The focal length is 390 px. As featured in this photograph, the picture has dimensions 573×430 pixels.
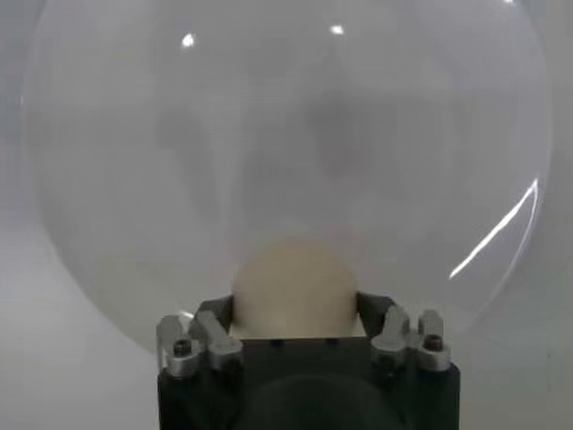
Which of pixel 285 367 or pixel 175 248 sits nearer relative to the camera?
pixel 285 367

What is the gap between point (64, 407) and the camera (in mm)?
248

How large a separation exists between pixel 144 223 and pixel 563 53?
1.019 ft

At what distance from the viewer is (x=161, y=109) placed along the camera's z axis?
244 millimetres

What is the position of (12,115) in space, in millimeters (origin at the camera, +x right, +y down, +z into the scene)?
(-176, -64, 246)

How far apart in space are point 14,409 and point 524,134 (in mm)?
380

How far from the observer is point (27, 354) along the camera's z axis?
0.247 m

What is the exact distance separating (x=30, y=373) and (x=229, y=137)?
0.201 m

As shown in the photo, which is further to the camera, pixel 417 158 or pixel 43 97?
pixel 417 158

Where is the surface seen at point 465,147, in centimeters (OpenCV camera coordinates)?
(12.0, -4.5, 25.8)

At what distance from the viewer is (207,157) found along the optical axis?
24.9 centimetres

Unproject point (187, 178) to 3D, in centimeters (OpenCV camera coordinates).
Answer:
(-6.3, -2.3, 24.7)

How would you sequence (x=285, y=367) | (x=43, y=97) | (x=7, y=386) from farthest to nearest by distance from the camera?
(x=7, y=386) > (x=43, y=97) > (x=285, y=367)

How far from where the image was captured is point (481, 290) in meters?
0.253

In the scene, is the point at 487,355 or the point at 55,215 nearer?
the point at 55,215

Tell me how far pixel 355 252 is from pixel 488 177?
10.3 centimetres

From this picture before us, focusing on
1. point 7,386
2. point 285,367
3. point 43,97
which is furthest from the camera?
point 7,386

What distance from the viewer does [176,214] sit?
24.6cm

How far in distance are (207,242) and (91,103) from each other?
109 mm

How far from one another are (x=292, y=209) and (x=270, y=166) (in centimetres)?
3.2

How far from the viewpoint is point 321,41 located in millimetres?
254

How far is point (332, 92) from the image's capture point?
256 millimetres

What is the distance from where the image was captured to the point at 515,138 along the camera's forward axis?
0.833ft
